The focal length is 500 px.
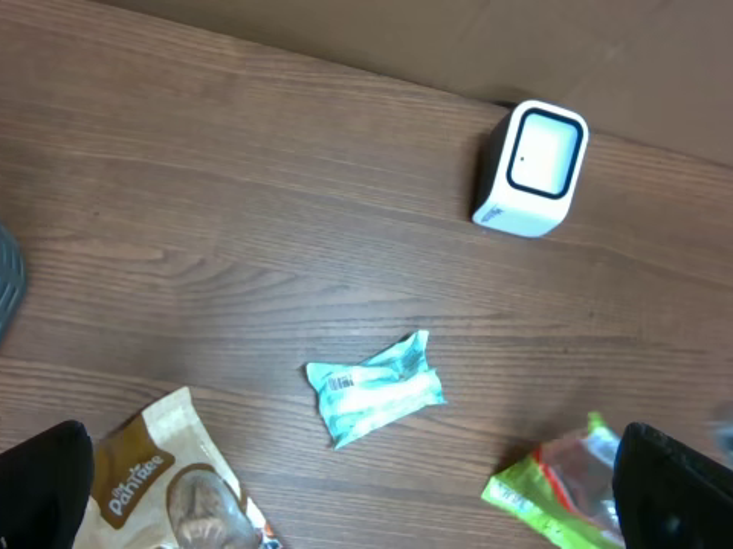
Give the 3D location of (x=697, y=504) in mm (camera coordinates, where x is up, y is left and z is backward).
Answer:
(-31, -44, -67)

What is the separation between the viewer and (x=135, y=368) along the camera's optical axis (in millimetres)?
451

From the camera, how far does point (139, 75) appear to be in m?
0.51

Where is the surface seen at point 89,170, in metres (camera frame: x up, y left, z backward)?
(0.103, 0.274, -0.478)

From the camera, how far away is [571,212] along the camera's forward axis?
606mm

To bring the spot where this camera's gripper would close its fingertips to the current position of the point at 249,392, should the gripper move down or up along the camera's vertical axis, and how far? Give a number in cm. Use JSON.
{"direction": "down", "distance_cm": 8.0}

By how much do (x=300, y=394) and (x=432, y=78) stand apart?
0.39 metres

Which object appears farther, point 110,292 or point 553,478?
point 553,478

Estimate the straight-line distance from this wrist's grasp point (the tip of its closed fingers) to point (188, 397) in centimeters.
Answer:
40.2

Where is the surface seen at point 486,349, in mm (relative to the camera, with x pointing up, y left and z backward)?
(-82, -129, -542)

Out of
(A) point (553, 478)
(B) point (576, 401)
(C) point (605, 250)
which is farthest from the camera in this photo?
(C) point (605, 250)

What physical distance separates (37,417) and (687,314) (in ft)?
2.35

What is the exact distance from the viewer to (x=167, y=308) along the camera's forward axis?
0.47 m

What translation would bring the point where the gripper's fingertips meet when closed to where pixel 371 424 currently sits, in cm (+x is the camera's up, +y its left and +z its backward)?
(-11.4, -0.9, -39.2)

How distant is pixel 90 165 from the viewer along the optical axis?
479 millimetres

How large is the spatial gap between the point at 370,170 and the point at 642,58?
302mm

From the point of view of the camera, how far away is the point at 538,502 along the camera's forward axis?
1.642 feet

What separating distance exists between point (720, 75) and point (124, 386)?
26.64 inches

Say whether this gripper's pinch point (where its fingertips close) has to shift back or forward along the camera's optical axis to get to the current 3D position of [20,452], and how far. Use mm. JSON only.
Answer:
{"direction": "back", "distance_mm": 19}

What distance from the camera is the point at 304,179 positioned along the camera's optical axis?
53.1 centimetres

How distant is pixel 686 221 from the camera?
647 millimetres

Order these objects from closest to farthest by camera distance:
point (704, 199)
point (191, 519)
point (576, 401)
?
point (191, 519)
point (576, 401)
point (704, 199)

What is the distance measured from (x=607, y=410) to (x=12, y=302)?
0.61 meters

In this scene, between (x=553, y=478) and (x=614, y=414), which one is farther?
(x=614, y=414)

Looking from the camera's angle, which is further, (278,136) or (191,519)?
(278,136)

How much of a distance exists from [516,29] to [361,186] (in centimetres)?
22.2

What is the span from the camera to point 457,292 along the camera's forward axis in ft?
1.80
